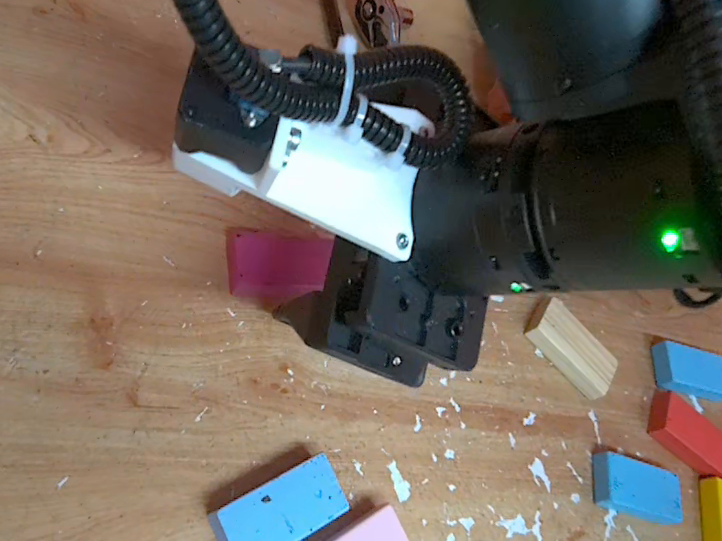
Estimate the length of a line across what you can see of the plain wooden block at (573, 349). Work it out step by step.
Actual size: about 6.5 cm
Edges: (535, 309), (608, 386)
Apparent size = sqrt((608 - 535)^2 + (386 - 309)^2) = 106 px
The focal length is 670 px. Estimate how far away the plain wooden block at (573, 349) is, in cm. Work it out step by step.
Distance = focal length * actual size / apparent size = 670 * 6.5 / 106 = 41.1 cm
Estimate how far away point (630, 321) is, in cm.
46.9
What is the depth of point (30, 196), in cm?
31.4
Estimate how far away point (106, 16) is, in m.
0.366
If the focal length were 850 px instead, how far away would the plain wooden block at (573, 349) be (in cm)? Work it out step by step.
Distance = focal length * actual size / apparent size = 850 * 6.5 / 106 = 52.1 cm
